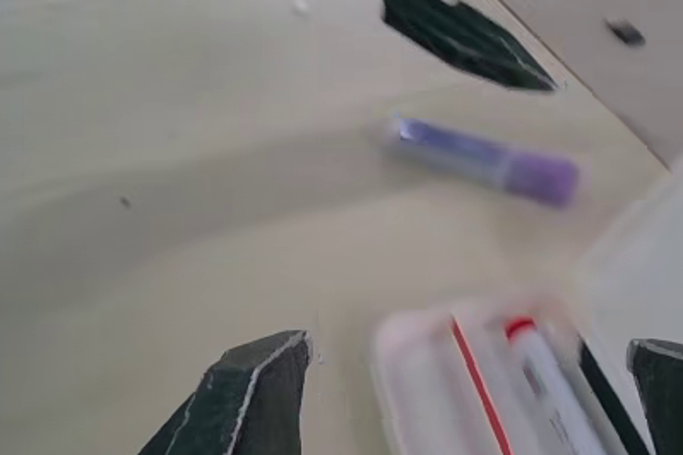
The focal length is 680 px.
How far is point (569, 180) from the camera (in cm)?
35.0
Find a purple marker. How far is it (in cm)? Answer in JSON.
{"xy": [533, 175], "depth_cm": 35.2}
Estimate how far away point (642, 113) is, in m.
0.418
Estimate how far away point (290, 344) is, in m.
0.091
